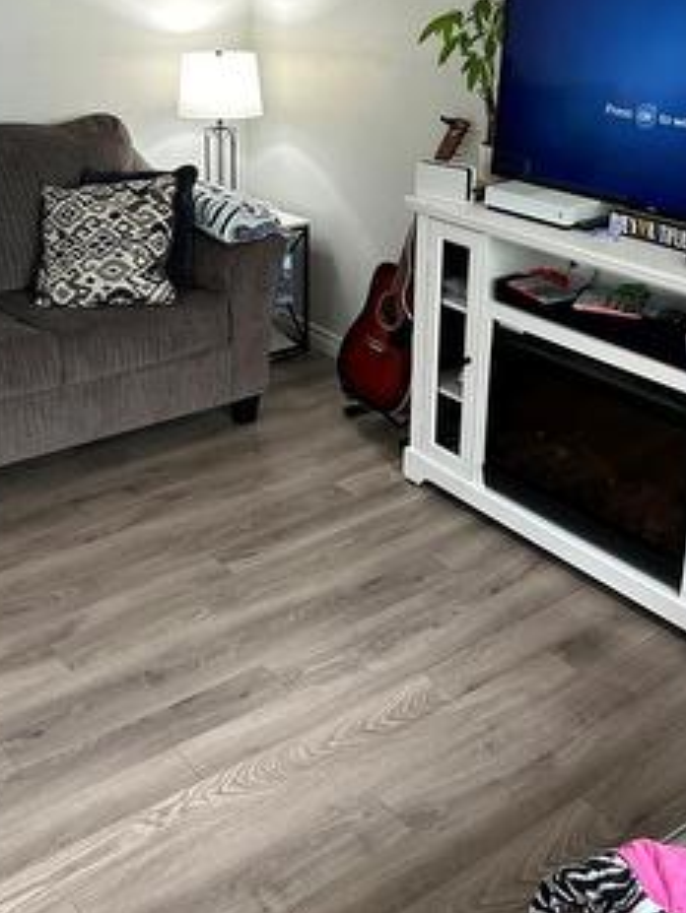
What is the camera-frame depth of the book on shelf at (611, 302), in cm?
262.2
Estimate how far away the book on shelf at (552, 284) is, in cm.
280.6
